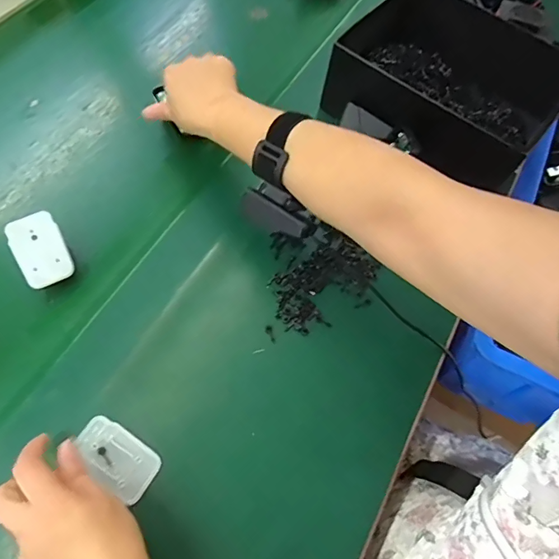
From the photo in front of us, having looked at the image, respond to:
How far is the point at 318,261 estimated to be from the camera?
45.7 cm

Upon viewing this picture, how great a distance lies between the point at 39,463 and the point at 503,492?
0.291 metres

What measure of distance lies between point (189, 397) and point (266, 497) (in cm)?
10.2

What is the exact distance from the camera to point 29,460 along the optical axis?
30.2cm

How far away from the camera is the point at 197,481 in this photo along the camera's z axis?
1.164ft

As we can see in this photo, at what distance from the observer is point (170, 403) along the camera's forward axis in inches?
14.93

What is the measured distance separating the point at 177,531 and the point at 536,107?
612 mm

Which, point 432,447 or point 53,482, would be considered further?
point 432,447

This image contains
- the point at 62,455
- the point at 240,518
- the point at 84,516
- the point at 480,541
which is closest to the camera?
the point at 480,541

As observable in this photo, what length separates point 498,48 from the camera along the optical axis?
21.63 inches

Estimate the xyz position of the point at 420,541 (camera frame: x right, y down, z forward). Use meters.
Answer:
(0.115, 0.216, 0.372)

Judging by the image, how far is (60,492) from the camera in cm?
29.2

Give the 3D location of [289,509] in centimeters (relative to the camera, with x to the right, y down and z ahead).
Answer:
(0.7, 18.2, 35.4)

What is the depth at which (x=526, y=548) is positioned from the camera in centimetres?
22.6

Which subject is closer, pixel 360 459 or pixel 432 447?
pixel 360 459

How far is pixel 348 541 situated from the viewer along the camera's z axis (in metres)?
0.350

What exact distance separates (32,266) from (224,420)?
22.6 centimetres

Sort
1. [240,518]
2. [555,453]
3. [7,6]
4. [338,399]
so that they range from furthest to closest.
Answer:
[7,6] → [338,399] → [240,518] → [555,453]

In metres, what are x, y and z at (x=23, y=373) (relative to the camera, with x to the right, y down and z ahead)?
(-0.229, 0.084, 0.392)

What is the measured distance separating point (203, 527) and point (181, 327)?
0.552 feet

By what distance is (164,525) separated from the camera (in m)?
0.334

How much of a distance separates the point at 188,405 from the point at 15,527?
14.4 centimetres

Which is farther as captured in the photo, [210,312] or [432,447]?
[432,447]
